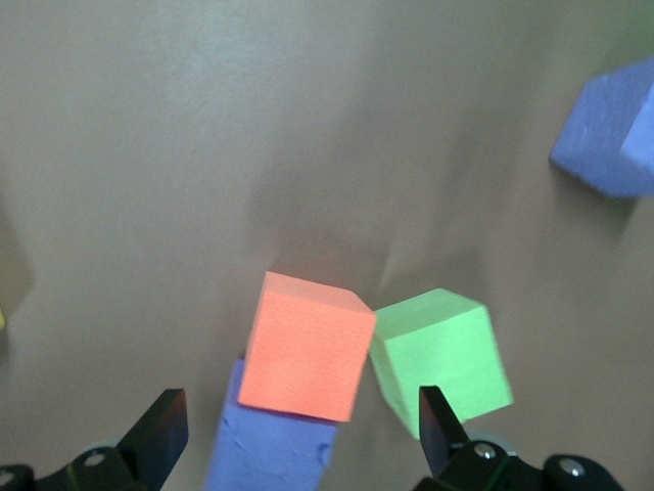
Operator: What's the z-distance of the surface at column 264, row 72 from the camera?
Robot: 23.9 cm from the camera.
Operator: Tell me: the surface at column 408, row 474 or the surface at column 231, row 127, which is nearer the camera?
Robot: Pretty sure it's the surface at column 231, row 127.
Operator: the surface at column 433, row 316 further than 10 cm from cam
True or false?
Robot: True.
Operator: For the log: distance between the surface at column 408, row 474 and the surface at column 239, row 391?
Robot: ~16.6 cm
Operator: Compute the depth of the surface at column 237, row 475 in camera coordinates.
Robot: That's 20.2 cm.
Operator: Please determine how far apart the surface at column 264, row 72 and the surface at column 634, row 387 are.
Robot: Approximately 36.0 cm.
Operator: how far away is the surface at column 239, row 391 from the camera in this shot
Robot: It's 19.7 cm away.
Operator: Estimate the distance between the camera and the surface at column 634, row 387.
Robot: 30.8 cm from the camera.
